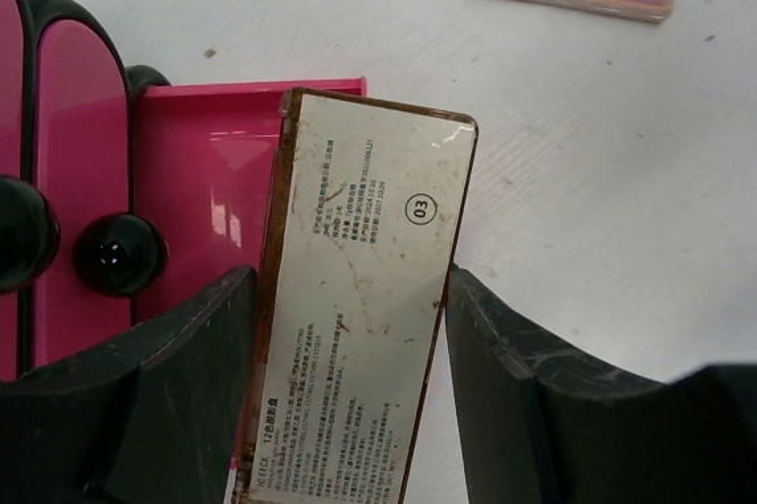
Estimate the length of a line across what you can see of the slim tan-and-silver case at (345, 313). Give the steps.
True size ≈ 5.0 cm
Opposite edges: (258, 300), (438, 328)
Size in the image = sqrt((438 - 258)^2 + (328 - 300)^2) = 182 px
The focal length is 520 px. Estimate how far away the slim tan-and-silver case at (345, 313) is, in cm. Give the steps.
Depth = focal length * true size / size in the image = 520 * 5.0 / 182 = 14.3 cm
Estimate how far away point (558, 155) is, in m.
0.264
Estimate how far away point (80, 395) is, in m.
0.058
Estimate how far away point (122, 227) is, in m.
0.178
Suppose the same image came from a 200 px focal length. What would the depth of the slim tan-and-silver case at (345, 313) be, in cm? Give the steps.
Depth = focal length * true size / size in the image = 200 * 5.0 / 182 = 5.5 cm
